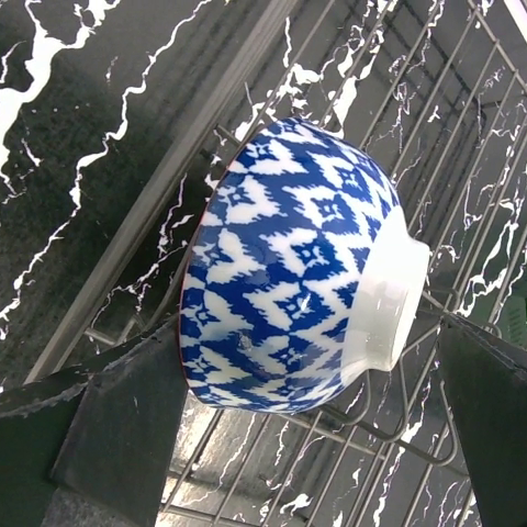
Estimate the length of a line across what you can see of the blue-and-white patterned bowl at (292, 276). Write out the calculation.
True size ≈ 9.0 cm
Opposite edges: (264, 411), (344, 141)
Size in the image = sqrt((344 - 264)^2 + (411 - 141)^2) = 282 px
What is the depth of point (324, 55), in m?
0.259
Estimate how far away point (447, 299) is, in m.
0.343
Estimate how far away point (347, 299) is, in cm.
11.8
